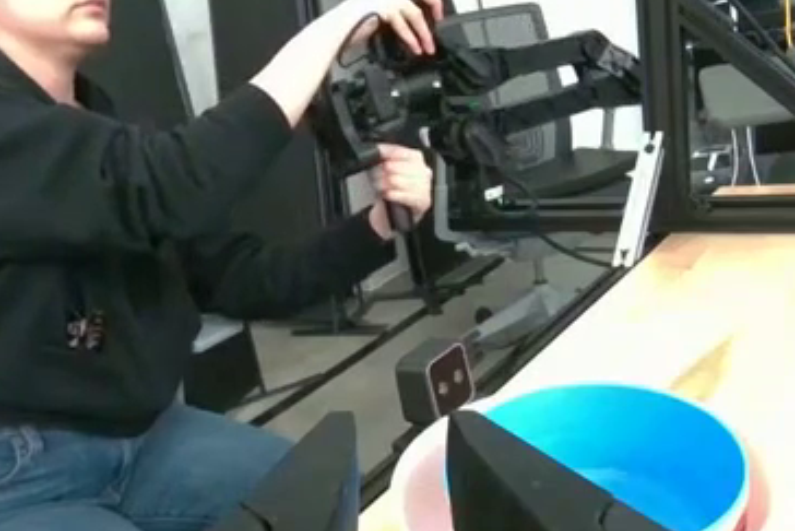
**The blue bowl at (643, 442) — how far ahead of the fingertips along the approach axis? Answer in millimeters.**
195 mm

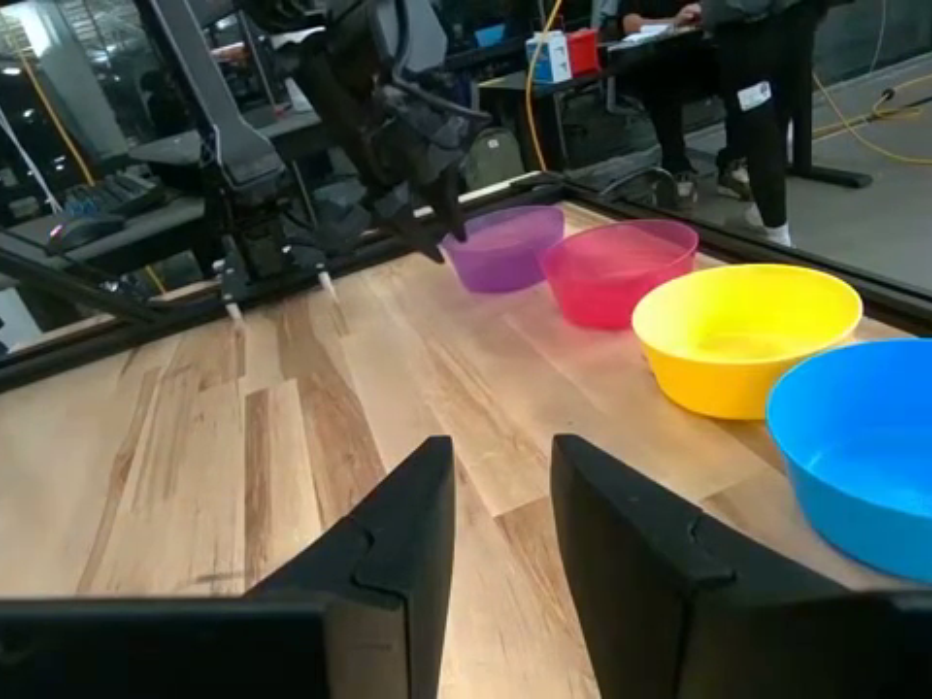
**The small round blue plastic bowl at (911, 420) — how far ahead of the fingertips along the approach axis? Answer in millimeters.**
178 mm

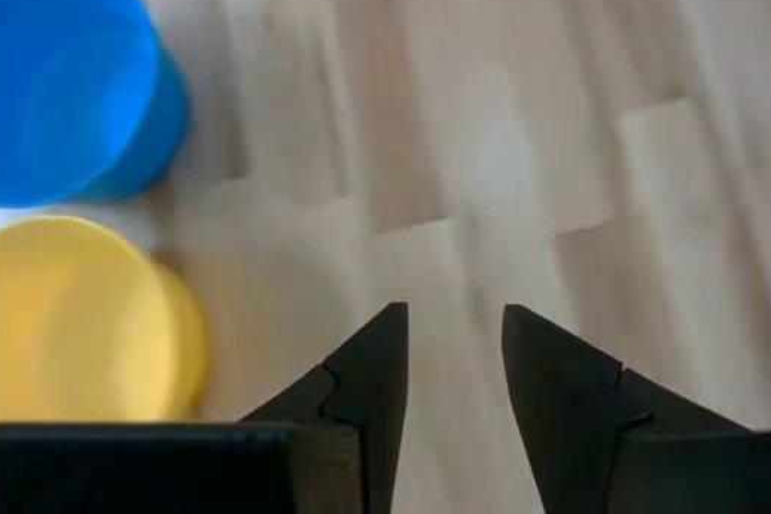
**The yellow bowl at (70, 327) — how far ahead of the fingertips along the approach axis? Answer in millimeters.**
116 mm

